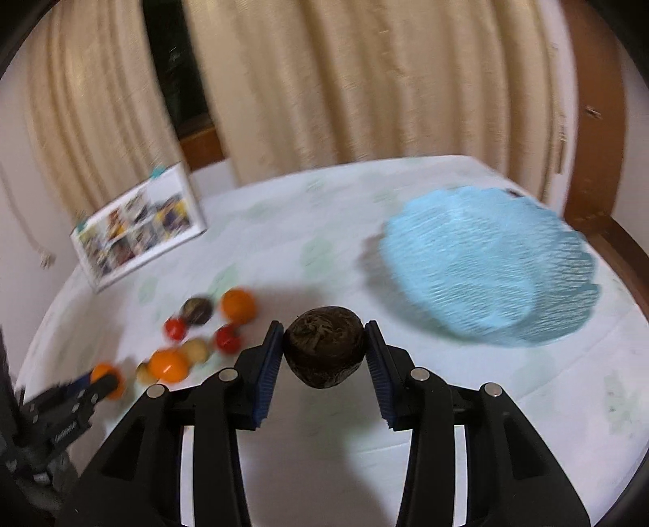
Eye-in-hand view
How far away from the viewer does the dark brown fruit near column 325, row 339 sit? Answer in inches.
4.1
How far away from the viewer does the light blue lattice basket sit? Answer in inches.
9.1
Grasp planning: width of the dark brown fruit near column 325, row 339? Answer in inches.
1.6
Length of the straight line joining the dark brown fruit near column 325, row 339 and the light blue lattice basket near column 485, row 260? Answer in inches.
8.7
